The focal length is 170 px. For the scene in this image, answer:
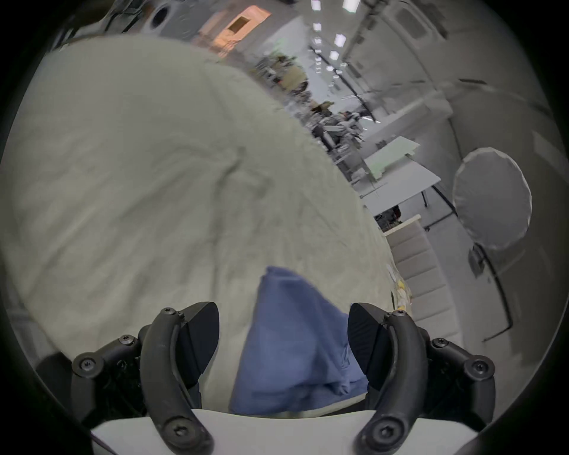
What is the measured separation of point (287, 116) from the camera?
686 mm

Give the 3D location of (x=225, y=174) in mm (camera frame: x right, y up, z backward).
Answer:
(-78, 71, -207)

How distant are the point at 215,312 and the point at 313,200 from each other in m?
0.34

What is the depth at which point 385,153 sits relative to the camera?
3699mm

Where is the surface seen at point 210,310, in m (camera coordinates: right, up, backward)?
(-0.048, -0.053, -0.094)

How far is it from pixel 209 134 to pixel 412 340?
1.019 ft

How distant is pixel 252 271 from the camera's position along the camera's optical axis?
17.1 centimetres

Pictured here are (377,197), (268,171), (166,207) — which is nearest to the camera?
(166,207)

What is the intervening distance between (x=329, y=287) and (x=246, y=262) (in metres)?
0.17

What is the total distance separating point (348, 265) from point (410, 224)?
1254 mm

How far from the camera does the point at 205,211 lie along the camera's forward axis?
0.16 metres

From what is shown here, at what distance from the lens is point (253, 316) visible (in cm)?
14.6

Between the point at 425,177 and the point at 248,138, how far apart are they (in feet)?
11.53

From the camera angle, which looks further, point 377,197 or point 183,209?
point 377,197

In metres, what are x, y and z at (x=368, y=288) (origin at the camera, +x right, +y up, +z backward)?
(0.245, -0.176, -0.436)

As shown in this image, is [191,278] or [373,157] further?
[373,157]

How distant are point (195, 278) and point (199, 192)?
3.66 inches

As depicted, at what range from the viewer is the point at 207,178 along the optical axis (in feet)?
0.60

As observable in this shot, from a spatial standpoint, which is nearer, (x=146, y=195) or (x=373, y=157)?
(x=146, y=195)

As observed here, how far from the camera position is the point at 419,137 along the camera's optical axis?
4.20 m

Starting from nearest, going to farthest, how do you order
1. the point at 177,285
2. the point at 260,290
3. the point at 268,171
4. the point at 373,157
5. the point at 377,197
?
the point at 177,285 < the point at 260,290 < the point at 268,171 < the point at 377,197 < the point at 373,157

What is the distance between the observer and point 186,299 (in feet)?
0.36

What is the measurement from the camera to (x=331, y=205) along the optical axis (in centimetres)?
48.0
